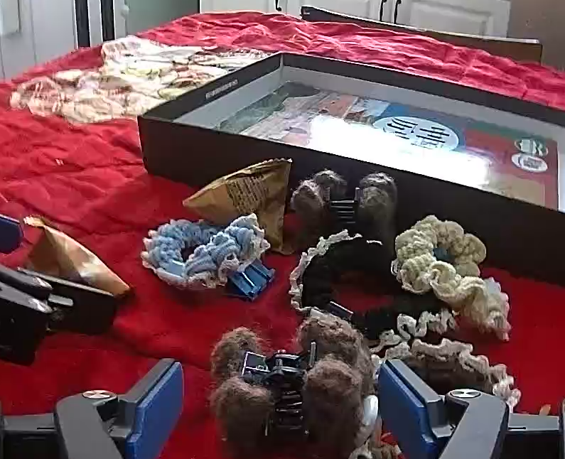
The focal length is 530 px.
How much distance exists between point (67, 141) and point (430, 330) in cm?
32.5

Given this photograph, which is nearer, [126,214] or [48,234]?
[48,234]

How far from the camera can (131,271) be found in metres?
0.258

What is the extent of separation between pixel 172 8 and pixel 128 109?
6.650 ft

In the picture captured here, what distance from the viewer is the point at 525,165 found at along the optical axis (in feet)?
1.233

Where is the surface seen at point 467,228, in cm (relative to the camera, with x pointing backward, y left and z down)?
(-26.8, -9.8, -0.1)

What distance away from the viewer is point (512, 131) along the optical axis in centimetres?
42.6

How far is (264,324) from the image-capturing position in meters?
0.225

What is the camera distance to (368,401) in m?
0.173

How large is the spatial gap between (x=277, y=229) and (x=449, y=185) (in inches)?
3.66

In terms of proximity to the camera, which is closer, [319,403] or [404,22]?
[319,403]

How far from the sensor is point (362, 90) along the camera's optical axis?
480 millimetres

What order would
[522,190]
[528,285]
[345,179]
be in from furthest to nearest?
[522,190] → [345,179] → [528,285]

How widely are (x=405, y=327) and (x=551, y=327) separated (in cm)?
8.3

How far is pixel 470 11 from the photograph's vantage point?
172.0 cm

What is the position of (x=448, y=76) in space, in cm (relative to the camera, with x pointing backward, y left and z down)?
(-59.8, -19.9, -18.5)

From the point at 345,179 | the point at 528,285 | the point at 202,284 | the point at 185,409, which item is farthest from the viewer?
the point at 345,179

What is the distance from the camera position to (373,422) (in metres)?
0.168

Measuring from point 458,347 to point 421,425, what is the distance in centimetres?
11.2

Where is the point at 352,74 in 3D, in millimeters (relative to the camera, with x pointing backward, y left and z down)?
(-481, -65, -146)

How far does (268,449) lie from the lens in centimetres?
17.0

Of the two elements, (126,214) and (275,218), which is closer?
(275,218)

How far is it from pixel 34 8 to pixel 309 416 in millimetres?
2998
